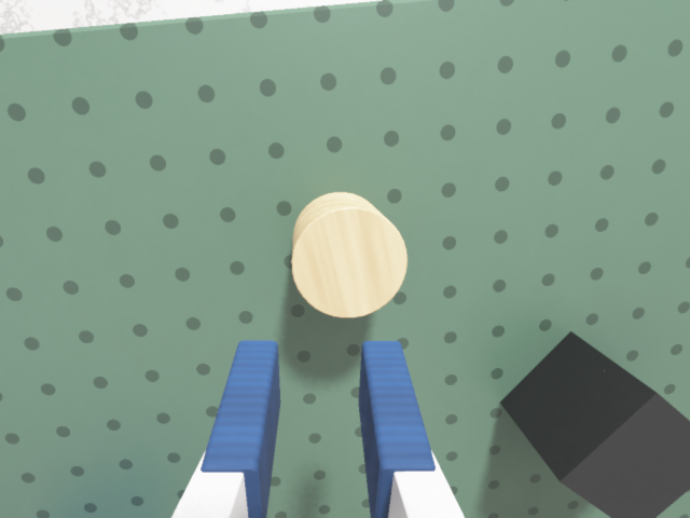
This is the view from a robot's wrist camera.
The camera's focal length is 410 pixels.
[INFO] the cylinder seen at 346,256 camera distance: 13.7 cm
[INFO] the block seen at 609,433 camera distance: 15.8 cm
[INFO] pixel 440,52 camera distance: 15.7 cm
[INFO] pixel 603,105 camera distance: 17.0 cm
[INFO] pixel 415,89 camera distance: 16.0 cm
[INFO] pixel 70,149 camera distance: 15.1 cm
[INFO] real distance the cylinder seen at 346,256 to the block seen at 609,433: 12.2 cm
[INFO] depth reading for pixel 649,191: 18.4 cm
